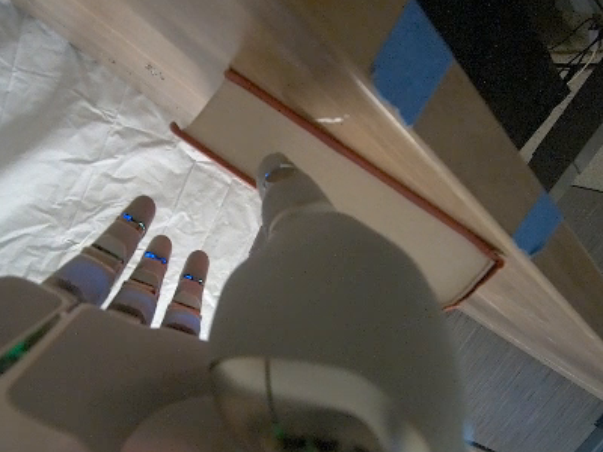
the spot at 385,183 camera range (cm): 17
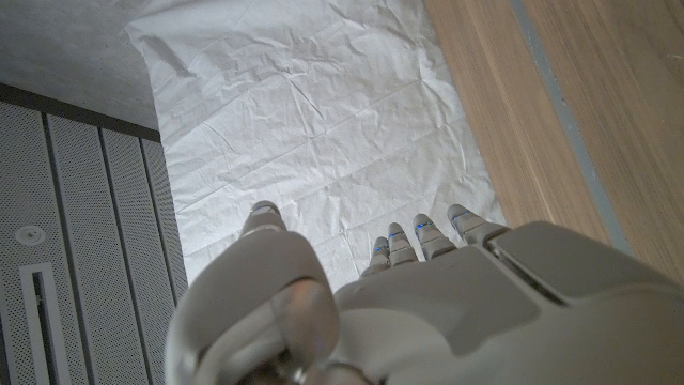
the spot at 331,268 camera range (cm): 57
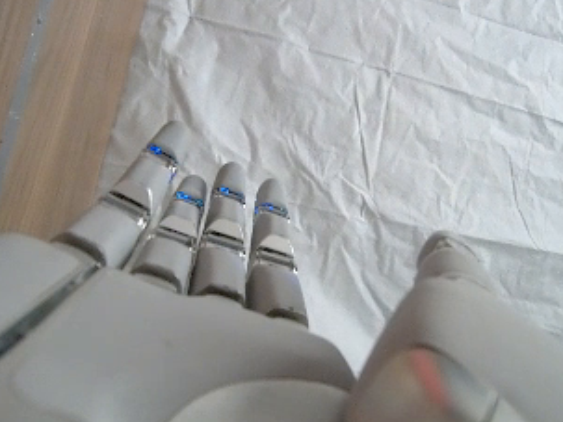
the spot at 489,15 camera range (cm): 63
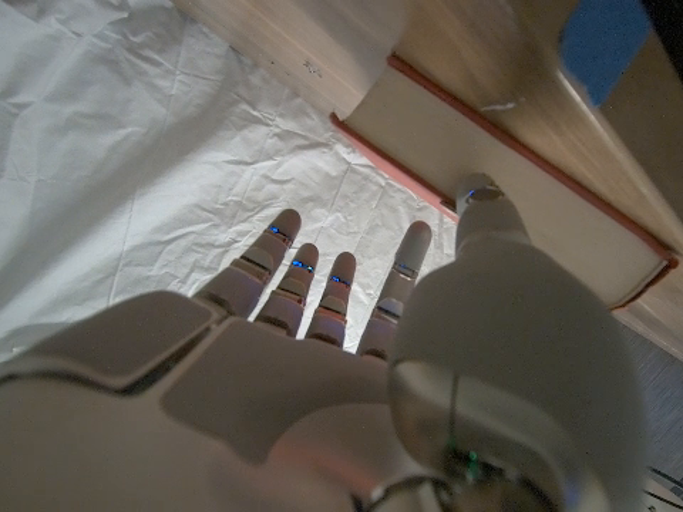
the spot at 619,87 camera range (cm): 8
